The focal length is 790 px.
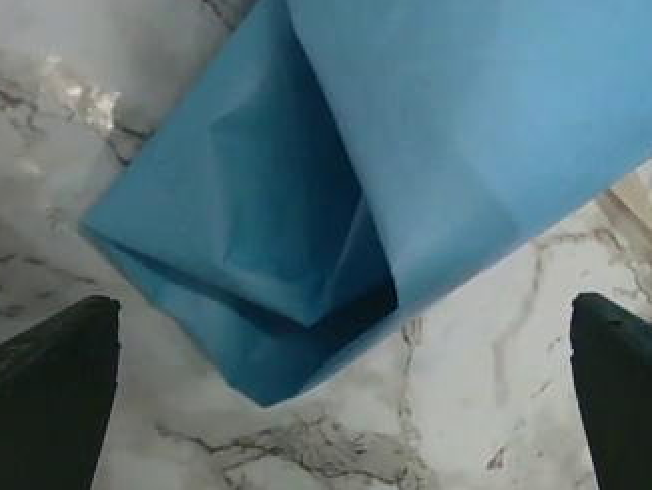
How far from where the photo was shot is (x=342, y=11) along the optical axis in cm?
14.9

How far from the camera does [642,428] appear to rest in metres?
0.106

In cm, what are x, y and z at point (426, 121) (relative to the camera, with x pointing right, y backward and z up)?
(1.8, -13.7, 2.2)

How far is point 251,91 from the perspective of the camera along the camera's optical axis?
6.53 inches

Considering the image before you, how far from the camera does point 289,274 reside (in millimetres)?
174

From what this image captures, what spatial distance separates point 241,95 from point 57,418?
0.248 feet

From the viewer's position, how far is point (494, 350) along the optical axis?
0.261m

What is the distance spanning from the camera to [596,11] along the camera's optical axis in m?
0.149

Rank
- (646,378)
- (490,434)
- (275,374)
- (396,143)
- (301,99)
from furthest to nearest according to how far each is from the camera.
(490,434)
(275,374)
(301,99)
(396,143)
(646,378)

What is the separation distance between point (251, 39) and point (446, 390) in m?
0.134

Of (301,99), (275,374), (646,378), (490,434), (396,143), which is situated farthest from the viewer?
(490,434)

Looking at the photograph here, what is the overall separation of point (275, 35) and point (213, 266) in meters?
0.051

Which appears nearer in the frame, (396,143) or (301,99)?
(396,143)

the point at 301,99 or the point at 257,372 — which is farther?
the point at 257,372

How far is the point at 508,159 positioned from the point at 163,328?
0.097 m

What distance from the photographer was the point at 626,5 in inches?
6.00

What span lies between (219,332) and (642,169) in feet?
0.586

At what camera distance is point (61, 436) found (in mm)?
125

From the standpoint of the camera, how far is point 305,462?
22.7 centimetres

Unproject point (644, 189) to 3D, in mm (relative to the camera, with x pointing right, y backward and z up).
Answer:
(120, -290, 21)

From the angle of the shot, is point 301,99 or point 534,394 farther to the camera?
point 534,394

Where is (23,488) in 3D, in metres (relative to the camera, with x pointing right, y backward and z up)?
(-0.041, -0.112, -0.033)

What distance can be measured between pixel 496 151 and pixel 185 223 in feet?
0.216
